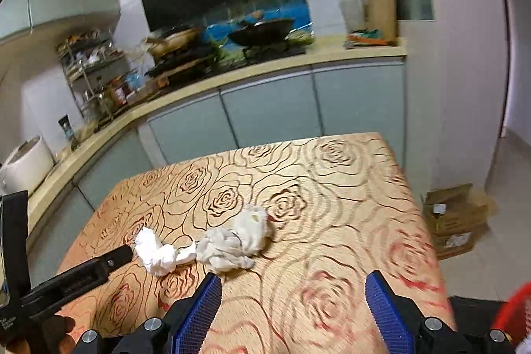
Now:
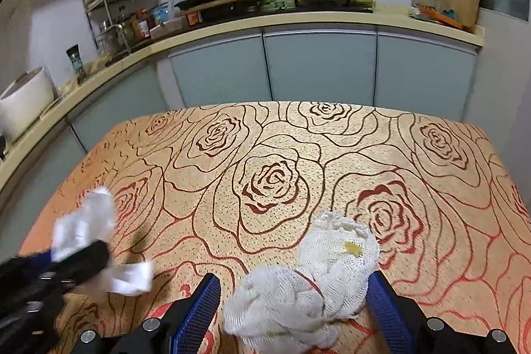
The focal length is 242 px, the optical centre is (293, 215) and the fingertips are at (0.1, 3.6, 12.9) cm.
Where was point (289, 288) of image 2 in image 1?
[222, 234]
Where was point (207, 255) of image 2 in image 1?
[191, 242]
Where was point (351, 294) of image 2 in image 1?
[254, 238]
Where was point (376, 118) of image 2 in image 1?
[291, 148]
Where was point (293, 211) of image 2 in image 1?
[234, 212]
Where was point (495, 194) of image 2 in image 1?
[372, 174]
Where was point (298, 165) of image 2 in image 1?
[238, 188]
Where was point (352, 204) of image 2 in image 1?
[266, 202]
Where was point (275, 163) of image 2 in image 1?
[225, 190]
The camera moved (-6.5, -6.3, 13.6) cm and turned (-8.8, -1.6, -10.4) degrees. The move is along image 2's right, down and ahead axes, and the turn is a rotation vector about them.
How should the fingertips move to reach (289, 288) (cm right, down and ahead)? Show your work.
In image 1: (222, 234)
Lens distortion: small
Corrected for the turn = (222, 234) rotated by (8.8, 1.6, 10.4) degrees = (230, 184)
Disparity in y = 184 − 288 = -104 px
Pixels from centre = 184 − 215 = -31 px
Depth = (focal length × move down − pixels from centre × move ahead) / disparity = (242 × (-6.3) − (-31) × 13.6) / (-104) = (-1524.6 − (-421.6)) / (-104) = -1103 / (-104) = 10.6 cm
Right of the camera = (x − centre x) × depth / focal length = (289 − 293) × 10.6 / 242 = -0.2 cm
Down from the camera = (y − centre y) × depth / focal length = (288 − 215) × 10.6 / 242 = 3.2 cm
Offset = (right, down, depth) − fingertips = (-0.2, 3.2, 10.6) − (0.1, 3.6, 12.9) = (-0.3, -0.4, -2.3) cm
Between the fingers? yes
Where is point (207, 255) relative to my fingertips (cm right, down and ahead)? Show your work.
In image 1: (191, 242)
Lens distortion: small
Corrected for the turn = (191, 242) rotated by (8.8, 1.6, 10.4) degrees = (199, 187)
Disparity in y = 187 − 255 = -68 px
Pixels from centre = 187 − 215 = -28 px
Depth = (focal length × move down − pixels from centre × move ahead) / disparity = (242 × (-6.3) − (-28) × 13.6) / (-68) = (-1524.6 − (-380.8)) / (-68) = -1143.8 / (-68) = 16.8 cm
Right of the camera ≈ -6.4 cm
Down from the camera ≈ 3.0 cm
Offset = (right, down, depth) − fingertips = (-6.4, 3.0, 16.8) − (0.1, 3.6, 12.9) = (-6.5, -0.6, 3.9) cm
Between the fingers? no
